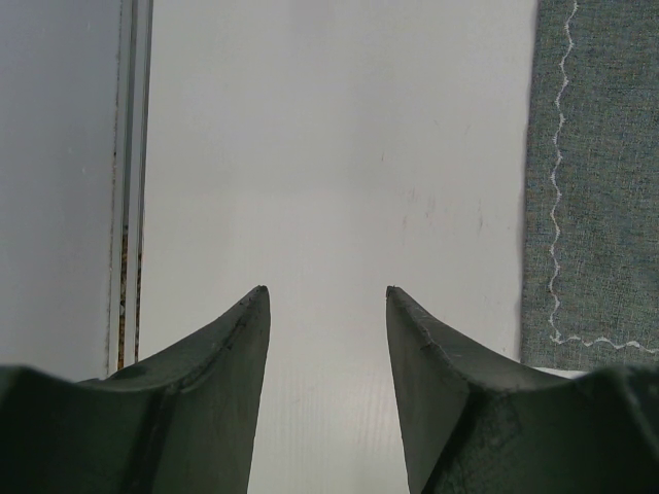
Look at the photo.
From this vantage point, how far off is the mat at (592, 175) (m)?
roughly 0.243 m
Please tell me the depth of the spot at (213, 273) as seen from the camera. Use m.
roughly 0.296 m
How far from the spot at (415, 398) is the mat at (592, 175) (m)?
roughly 0.216 m
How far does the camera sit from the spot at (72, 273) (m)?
roughly 0.326 m
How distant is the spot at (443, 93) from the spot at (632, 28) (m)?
roughly 0.113 m
